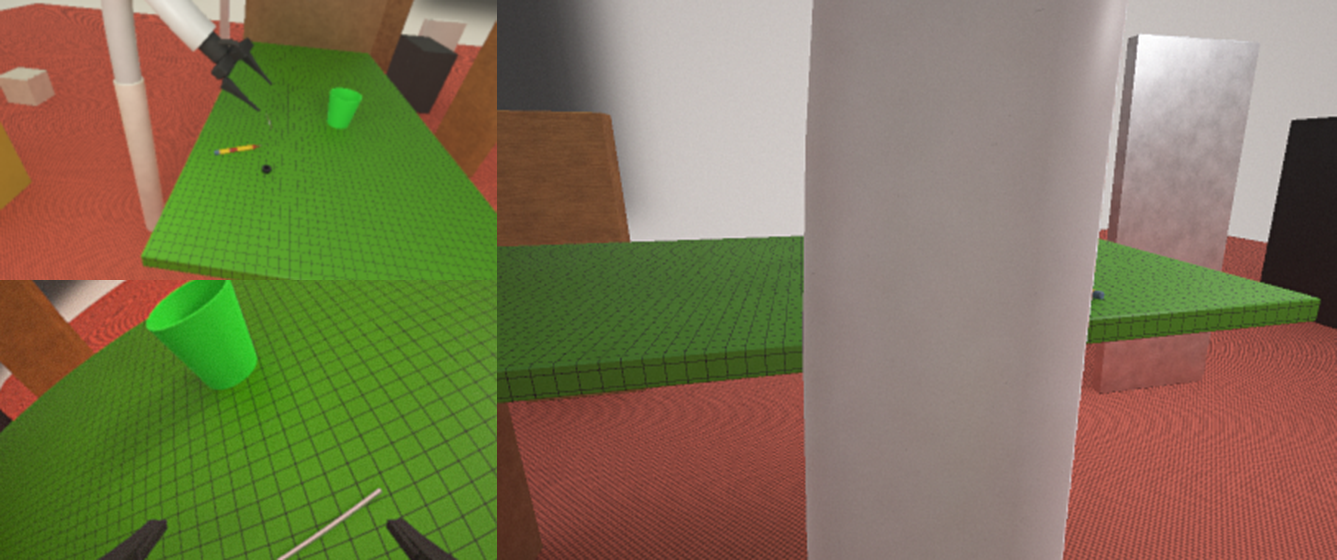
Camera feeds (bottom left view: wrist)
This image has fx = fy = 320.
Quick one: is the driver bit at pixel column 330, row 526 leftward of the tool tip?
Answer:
Nope.
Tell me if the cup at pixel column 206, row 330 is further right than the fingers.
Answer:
Nope.
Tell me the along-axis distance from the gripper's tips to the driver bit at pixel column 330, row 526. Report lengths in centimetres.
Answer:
About 5.2 centimetres.
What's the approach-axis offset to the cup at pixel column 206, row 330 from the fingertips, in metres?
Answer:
About 0.127 metres.
